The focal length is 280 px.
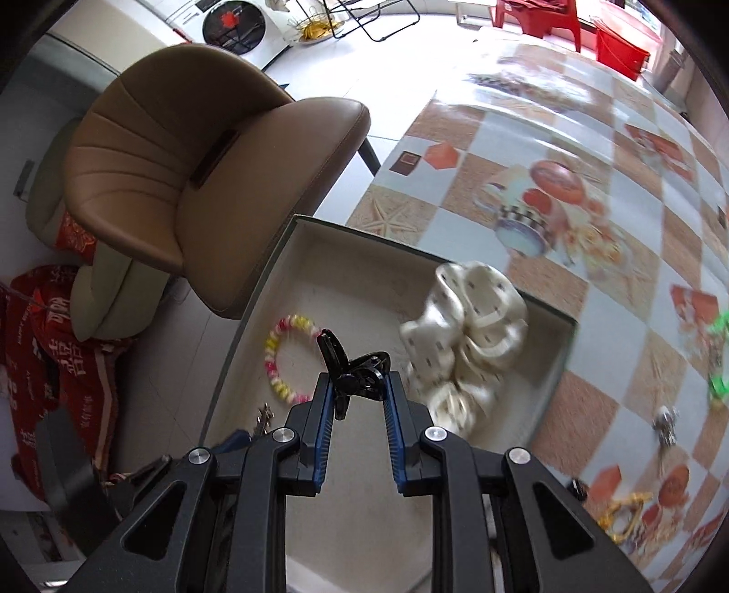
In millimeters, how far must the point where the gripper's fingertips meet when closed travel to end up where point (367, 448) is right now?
81

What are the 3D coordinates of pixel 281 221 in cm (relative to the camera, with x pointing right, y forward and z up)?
(-12.2, 42.4, 14.5)

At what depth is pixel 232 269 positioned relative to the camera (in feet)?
1.431

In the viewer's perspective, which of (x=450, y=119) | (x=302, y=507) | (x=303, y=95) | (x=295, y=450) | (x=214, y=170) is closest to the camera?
(x=295, y=450)

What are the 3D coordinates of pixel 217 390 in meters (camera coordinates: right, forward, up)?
(-0.120, 0.213, -0.068)

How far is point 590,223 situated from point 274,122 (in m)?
0.596

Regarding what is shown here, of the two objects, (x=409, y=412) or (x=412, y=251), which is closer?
(x=409, y=412)

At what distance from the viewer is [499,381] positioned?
139 mm

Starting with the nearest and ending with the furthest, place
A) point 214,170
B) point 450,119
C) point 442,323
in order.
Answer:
point 442,323
point 450,119
point 214,170

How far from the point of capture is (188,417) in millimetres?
1028

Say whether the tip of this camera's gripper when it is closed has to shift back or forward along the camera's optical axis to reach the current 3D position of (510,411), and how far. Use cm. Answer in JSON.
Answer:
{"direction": "forward", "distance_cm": 2.5}

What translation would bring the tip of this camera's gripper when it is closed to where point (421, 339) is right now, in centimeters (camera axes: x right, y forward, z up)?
(3.2, 1.2, 2.2)

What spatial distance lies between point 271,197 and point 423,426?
1.490 feet

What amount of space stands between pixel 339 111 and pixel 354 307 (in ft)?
1.435

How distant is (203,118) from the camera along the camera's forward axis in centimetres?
51.5

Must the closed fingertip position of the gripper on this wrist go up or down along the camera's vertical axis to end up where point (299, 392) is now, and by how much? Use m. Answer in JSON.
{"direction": "down", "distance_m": 0.027}

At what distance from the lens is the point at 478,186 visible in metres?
0.193

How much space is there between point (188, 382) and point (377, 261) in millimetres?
1199

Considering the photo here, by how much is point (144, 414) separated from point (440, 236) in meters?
1.716

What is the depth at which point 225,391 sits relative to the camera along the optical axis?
8.48 inches

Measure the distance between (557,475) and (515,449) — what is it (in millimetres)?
139

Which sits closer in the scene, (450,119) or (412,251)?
(412,251)

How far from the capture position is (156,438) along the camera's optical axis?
3.634ft

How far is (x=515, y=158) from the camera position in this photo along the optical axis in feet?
0.604

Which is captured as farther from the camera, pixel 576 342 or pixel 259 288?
pixel 259 288

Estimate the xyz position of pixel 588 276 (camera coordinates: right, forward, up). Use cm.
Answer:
(16.9, 15.1, 2.6)

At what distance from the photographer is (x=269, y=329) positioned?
226mm
